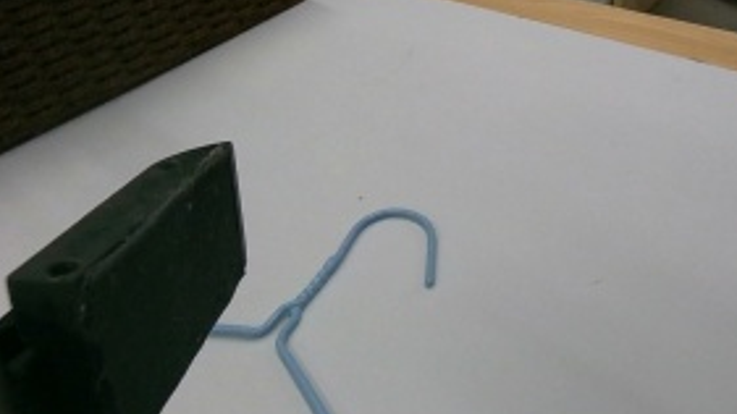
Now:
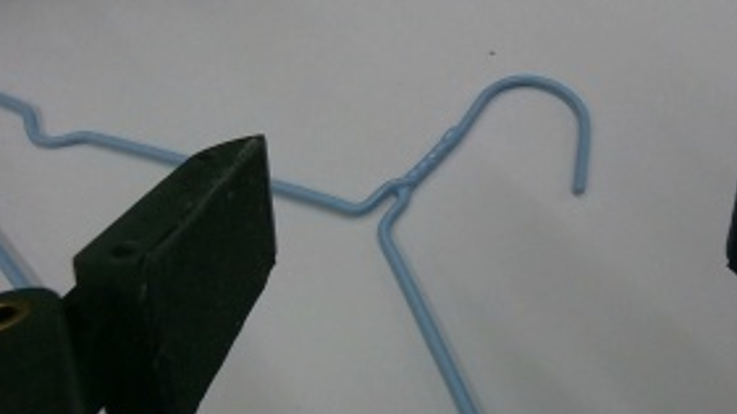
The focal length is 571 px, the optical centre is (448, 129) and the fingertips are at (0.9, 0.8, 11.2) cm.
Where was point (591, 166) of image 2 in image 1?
[439, 265]
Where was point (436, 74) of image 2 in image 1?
[318, 220]
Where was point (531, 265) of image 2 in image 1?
[398, 347]
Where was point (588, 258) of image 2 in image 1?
[442, 332]
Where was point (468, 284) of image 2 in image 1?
[349, 370]
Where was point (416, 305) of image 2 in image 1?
[312, 400]
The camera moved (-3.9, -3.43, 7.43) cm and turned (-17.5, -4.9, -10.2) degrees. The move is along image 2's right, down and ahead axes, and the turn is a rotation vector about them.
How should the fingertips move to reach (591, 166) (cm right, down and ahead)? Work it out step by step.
In image 1: (439, 265)
Lens distortion: small
Corrected for the turn = (439, 265) rotated by (17.5, 4.9, 10.2) degrees = (480, 90)
Shift in x = 480 - 591 = -111 px
Pixels from centre = 480 - 448 = 32 px
Depth = (focal length * move right - pixels from centre * move ahead) / shift = (571 * (-3.9) - 32 * 7.43) / (-111) = (-2226.9 - 237.76) / (-111) = -2464.66 / (-111) = 22.2 cm
Right of the camera = (x - centre x) * depth / focal length = (591 - 448) * 22.2 / 571 = 5.6 cm
Down from the camera = (y - centre y) * depth / focal length = (166 - 129) * 22.2 / 571 = 1.4 cm
Offset = (right, down, depth) - fingertips = (5.6, 1.4, 22.2) - (0.9, 0.8, 11.2) = (4.7, 0.6, 11.0) cm
Would closing now pinch that exact spot? no
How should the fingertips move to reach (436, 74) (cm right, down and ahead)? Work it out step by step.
In image 1: (318, 220)
Lens distortion: small
Corrected for the turn = (318, 220) rotated by (17.5, 4.9, 10.2) degrees = (370, 25)
Shift in x = 370 - 436 = -66 px
Pixels from centre = 370 - 448 = -78 px
Depth = (focal length * move right - pixels from centre * move ahead) / shift = (571 * (-3.9) - (-78) * 7.43) / (-66) = (-2226.9 - (-579.54)) / (-66) = -1647.36 / (-66) = 25.0 cm
Right of the camera = (x - centre x) * depth / focal length = (436 - 448) * 25.0 / 571 = -0.5 cm
Down from the camera = (y - centre y) * depth / focal length = (74 - 129) * 25.0 / 571 = -2.4 cm
Offset = (right, down, depth) - fingertips = (-0.5, -2.4, 25.0) - (0.9, 0.8, 11.2) = (-1.4, -3.2, 13.8) cm
Would closing now pinch that exact spot? no
